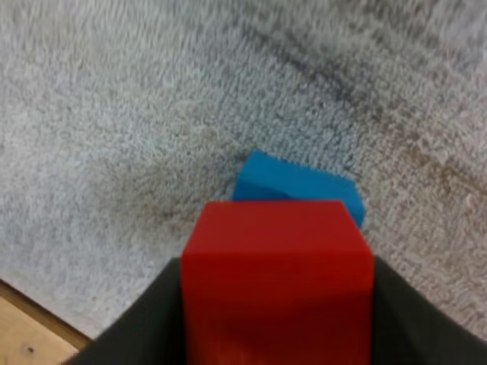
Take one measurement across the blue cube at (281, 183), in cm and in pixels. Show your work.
Actual size: about 4.2 cm
Opposite edges: (238, 174), (362, 200)
Size in the image = sqrt((362 - 238)^2 + (200 - 174)^2) = 127 px
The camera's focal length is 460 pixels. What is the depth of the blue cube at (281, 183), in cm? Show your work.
Distance from the camera = focal length * actual size / size in the image = 460 * 4.2 / 127 = 15.2 cm
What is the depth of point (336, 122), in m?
0.173
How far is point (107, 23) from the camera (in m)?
0.175
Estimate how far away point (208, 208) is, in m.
0.137
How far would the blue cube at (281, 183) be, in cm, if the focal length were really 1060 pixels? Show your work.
Distance from the camera = focal length * actual size / size in the image = 1060 * 4.2 / 127 = 35.1 cm
